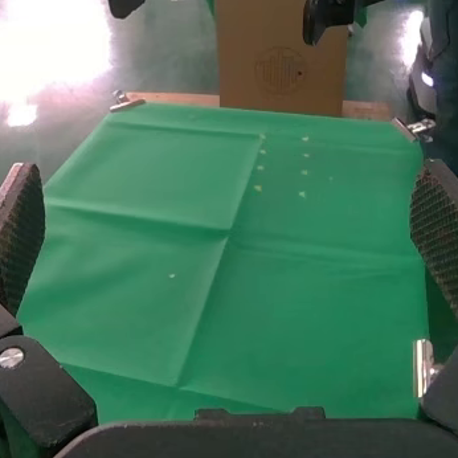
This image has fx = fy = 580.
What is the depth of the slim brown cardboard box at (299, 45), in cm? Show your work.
Real size: about 37.2 cm
Edges: (218, 39), (346, 50)
Apparent size = sqrt((346 - 218)^2 + (50 - 39)^2) = 128 px
Distance from the camera = focal length * real size / apparent size = 580 * 37.2 / 128 = 168.6 cm
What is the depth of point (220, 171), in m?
0.966
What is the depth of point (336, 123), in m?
1.076
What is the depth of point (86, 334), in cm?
69.0
